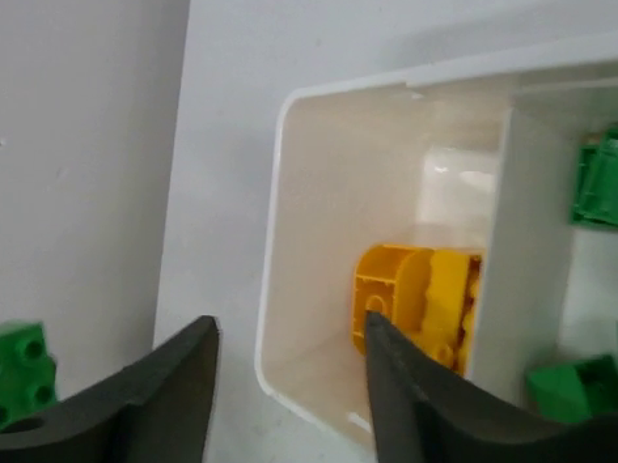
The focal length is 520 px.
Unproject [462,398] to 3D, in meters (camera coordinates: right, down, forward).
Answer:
(0.025, 0.027, 0.083)

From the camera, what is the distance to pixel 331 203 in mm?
257

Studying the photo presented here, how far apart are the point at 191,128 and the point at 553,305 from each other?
423mm

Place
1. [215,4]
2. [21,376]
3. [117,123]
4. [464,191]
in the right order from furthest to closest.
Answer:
[117,123], [215,4], [464,191], [21,376]

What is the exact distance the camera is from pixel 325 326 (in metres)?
0.26

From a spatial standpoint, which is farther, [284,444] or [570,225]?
[284,444]

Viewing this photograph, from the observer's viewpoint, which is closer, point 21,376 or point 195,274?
point 21,376

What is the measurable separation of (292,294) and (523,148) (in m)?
0.12

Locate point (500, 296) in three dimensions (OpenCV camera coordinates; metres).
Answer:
(0.069, 0.023, 0.186)

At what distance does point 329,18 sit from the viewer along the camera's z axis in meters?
0.36

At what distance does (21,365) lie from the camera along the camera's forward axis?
6.64 inches

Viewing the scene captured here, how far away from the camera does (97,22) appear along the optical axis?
58.4cm

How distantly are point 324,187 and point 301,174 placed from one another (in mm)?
14

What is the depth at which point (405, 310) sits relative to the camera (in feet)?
0.79

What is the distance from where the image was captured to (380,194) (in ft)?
0.89

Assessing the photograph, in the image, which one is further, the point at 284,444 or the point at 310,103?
the point at 284,444

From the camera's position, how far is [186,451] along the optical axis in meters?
0.11

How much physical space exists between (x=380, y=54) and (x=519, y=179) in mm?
169

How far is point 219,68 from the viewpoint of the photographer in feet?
1.63

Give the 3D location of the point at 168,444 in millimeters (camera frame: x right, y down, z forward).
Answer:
(-26, 40, 94)

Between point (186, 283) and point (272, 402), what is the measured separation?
18.9 cm

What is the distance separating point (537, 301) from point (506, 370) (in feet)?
0.10

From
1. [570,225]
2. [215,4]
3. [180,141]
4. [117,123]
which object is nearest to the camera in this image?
[570,225]
